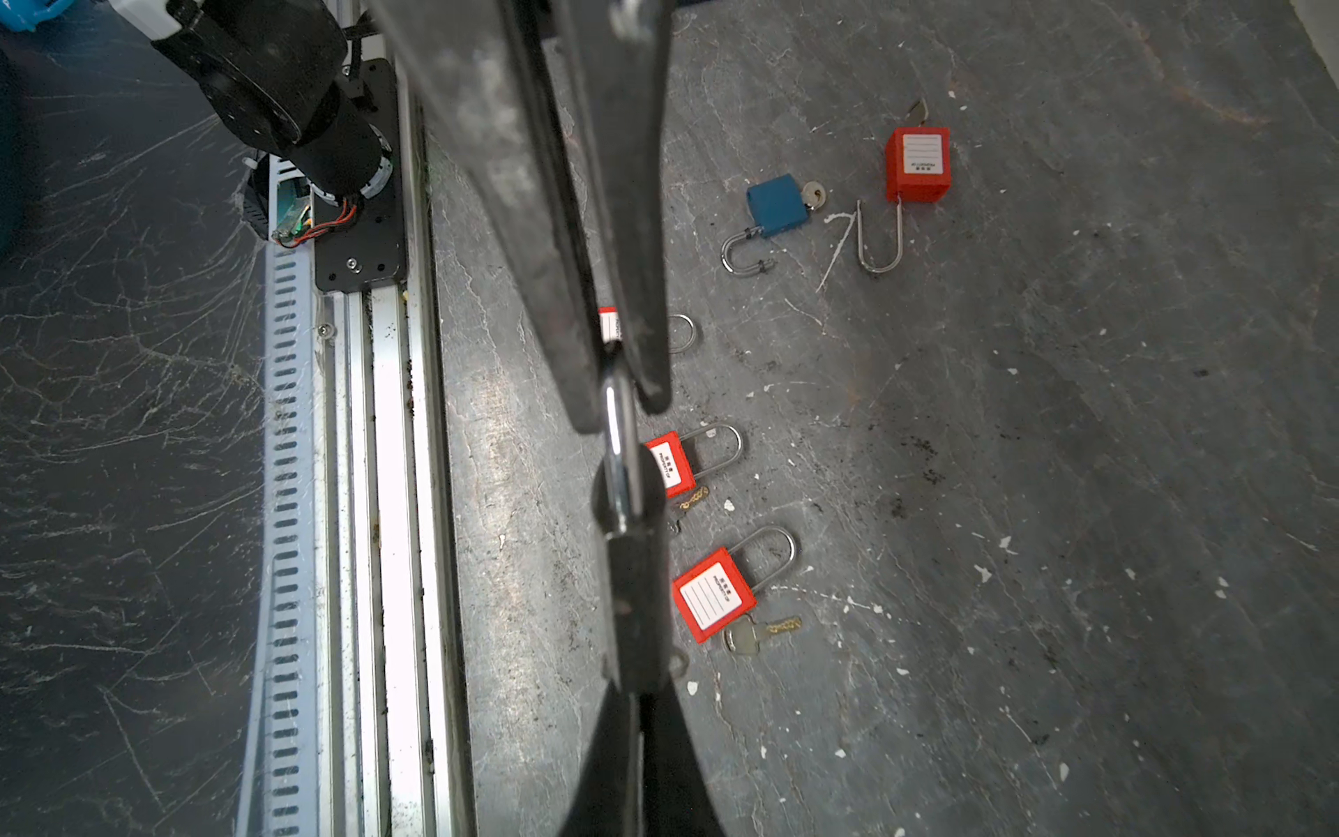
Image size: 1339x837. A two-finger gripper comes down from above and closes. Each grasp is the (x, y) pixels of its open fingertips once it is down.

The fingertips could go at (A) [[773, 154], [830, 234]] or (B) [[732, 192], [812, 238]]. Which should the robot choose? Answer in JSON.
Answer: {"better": "B", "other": "slips"}

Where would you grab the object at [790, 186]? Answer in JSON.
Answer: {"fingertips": [[741, 184], [787, 248]]}

